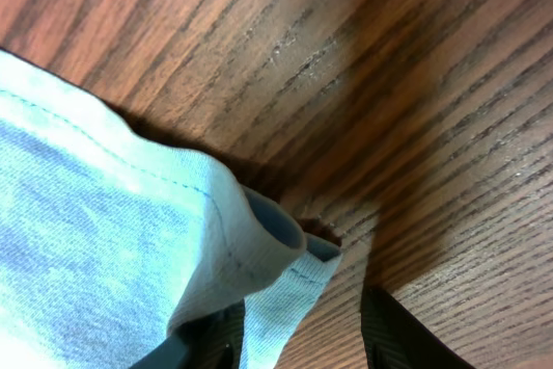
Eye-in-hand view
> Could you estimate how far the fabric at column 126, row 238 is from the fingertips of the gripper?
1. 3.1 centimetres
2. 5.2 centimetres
2.
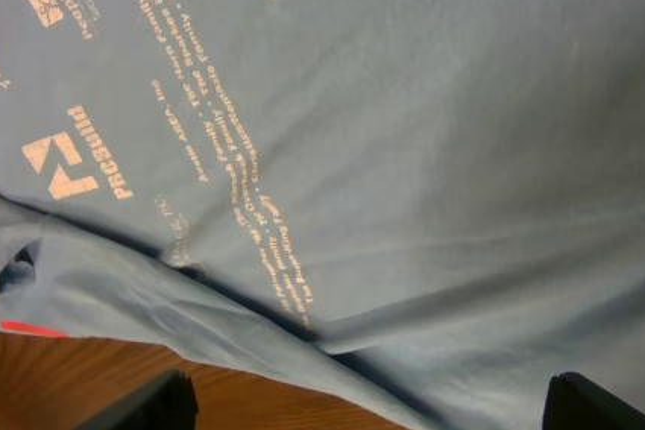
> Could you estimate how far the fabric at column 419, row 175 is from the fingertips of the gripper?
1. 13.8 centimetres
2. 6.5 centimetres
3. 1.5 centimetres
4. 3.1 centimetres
1.
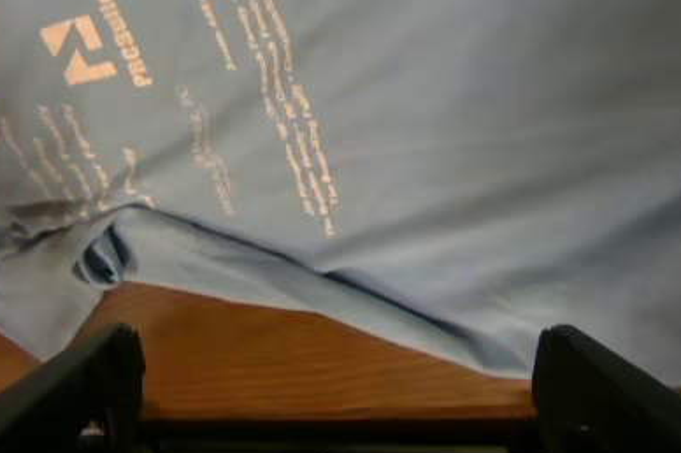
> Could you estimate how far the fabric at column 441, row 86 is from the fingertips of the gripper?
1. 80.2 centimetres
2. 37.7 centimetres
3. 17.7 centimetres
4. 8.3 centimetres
3.
